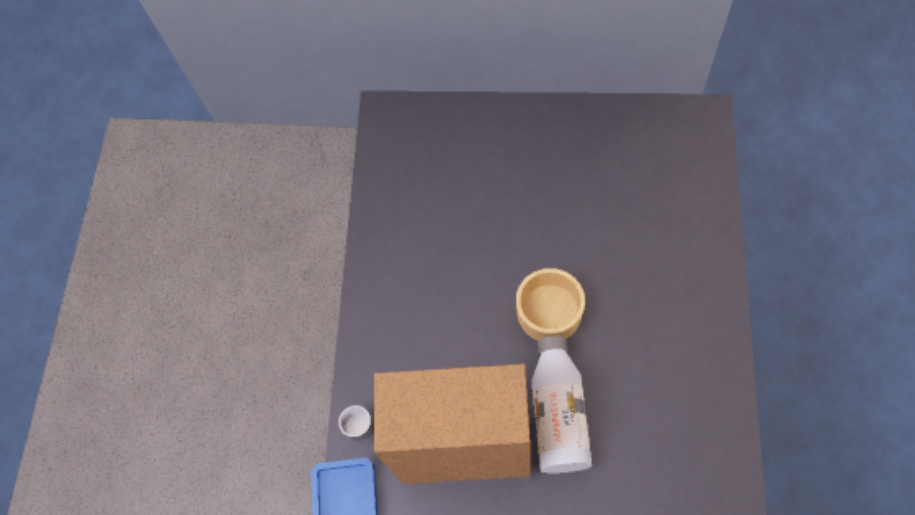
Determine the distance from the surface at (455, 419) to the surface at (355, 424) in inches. 8 inches.
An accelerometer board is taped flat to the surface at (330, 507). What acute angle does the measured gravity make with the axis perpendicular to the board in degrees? 0°.
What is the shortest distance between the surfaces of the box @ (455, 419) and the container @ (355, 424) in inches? 1 inch.
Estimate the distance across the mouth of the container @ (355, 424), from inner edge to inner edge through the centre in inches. 1 inch.
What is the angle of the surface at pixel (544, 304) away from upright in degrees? 90°.
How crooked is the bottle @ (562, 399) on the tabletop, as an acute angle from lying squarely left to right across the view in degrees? 86°.
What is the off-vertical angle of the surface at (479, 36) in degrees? 0°.
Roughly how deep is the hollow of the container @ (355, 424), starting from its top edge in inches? 1 inch.
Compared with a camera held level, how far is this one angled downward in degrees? 66°.
